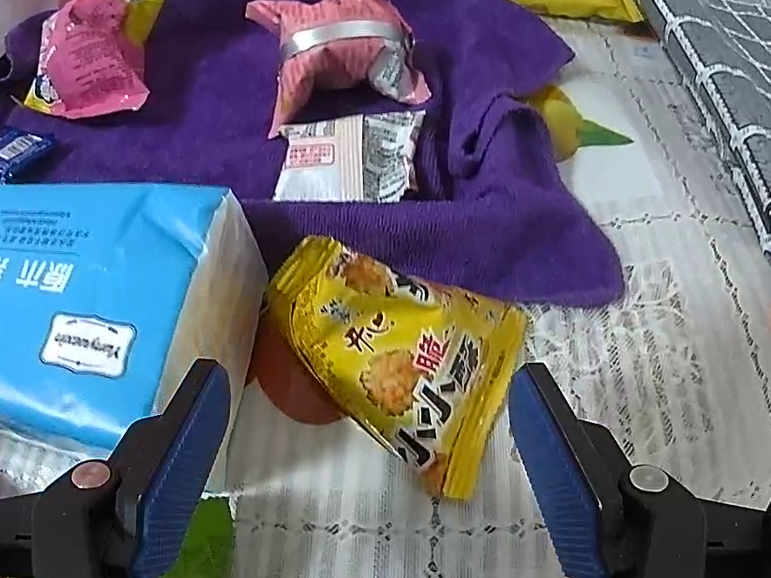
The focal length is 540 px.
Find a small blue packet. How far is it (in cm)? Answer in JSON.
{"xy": [7, 155], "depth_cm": 24.6}
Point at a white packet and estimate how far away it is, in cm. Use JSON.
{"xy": [350, 155], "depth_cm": 21.3}
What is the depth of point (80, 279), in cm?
13.5
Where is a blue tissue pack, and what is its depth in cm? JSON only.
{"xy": [28, 302], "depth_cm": 13.1}
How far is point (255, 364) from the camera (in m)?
0.182
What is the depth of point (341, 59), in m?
0.240
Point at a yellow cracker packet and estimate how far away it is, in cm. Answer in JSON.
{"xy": [404, 363], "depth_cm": 14.1}
